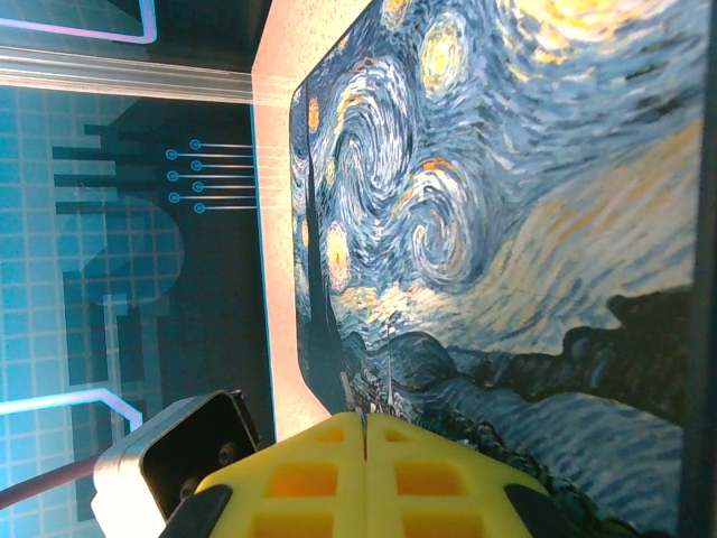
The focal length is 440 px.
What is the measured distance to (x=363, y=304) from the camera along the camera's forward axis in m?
0.12

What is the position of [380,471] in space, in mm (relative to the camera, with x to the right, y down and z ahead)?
(3, 30, 67)

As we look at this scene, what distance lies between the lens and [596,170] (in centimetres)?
5.4

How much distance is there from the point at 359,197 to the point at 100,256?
2.272 ft

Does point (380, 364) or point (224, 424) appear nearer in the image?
point (380, 364)

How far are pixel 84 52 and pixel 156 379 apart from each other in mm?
513

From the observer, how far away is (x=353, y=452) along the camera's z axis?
0.07 m

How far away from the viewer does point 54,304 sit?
65.7 cm

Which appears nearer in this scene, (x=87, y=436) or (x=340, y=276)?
(x=340, y=276)

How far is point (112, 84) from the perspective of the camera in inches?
26.99

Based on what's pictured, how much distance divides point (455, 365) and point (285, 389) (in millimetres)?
547

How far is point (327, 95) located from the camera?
0.14m

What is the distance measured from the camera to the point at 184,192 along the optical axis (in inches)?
28.87

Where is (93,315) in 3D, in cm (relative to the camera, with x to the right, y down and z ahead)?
(-41.4, 6.5, 67.5)

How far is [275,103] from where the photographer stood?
21.83 inches

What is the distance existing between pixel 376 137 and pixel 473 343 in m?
0.06

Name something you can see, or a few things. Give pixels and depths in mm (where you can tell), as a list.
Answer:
- box [199, 446]: 139 mm
- key [354, 398]

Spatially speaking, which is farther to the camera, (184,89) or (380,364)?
(184,89)
